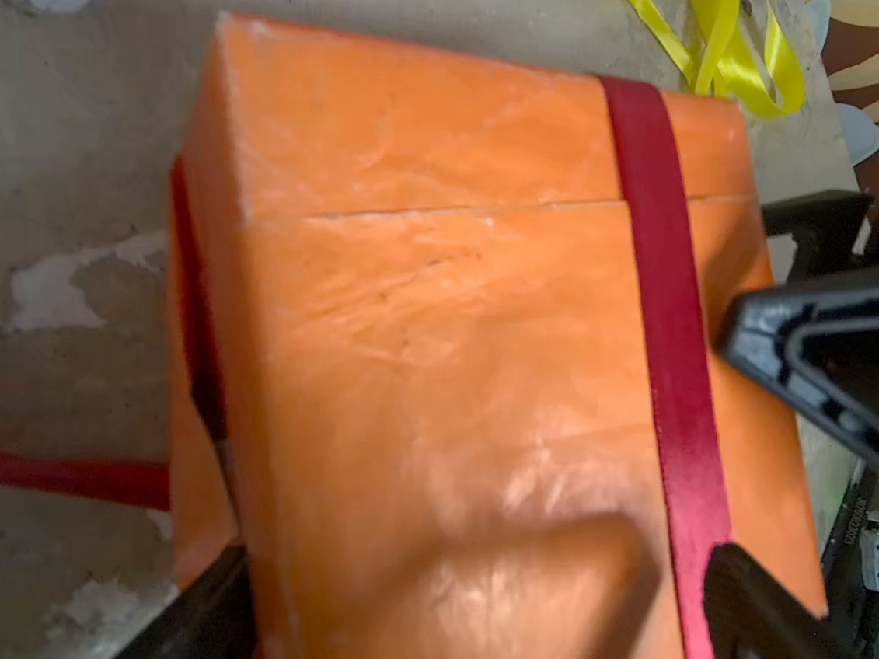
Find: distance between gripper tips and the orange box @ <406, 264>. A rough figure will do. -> My estimate: 6 cm.
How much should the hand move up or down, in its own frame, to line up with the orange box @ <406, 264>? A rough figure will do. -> Move the gripper 5 cm up.
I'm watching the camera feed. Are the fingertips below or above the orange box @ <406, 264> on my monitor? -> The fingertips appear below the orange box @ <406, 264> in the photo.
